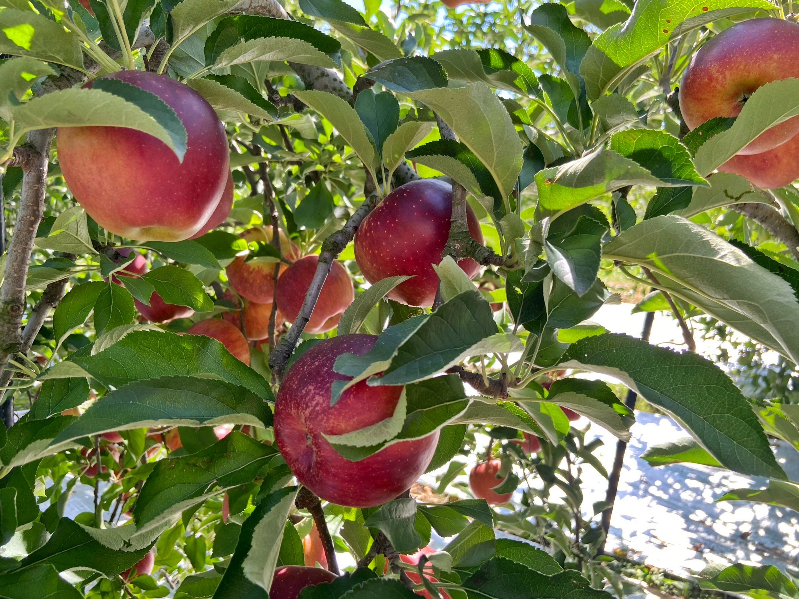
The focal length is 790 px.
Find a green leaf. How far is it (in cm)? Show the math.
Location: (683, 397)
Edge pixels: (589, 337), (784, 474)
Size in the image = √((784 - 589)² + (474 - 337)²) = 238 px
Actual size ≈ 9.4 cm
Depth = focal length × actual size / size in the image = 790 × 9.4 / 238 = 31.2 cm
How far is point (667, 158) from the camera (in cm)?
34.2
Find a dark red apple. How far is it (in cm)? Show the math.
Location: (149, 168)
Edge pixels: (69, 187), (227, 148)
Size in the image = √((227 - 69)² + (187 - 148)²) = 163 px
Actual size ≈ 7.9 cm
Depth = focal length × actual size / size in the image = 790 × 7.9 / 163 = 38.3 cm
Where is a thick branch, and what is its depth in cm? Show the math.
Location: (319, 282)
Edge pixels: (272, 371), (373, 194)
Size in the image = √((373 - 272)² + (371 - 194)²) = 204 px
Actual size ≈ 10.8 cm
Depth = focal length × actual size / size in the image = 790 × 10.8 / 204 = 41.8 cm
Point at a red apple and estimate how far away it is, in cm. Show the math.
Location: (341, 419)
Edge pixels: (298, 358), (387, 499)
Size in the image = √((387 - 298)² + (499 - 358)²) = 167 px
Actual size ≈ 7.6 cm
Depth = focal length × actual size / size in the image = 790 × 7.6 / 167 = 36.0 cm
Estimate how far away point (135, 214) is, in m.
0.392
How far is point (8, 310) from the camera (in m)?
0.452
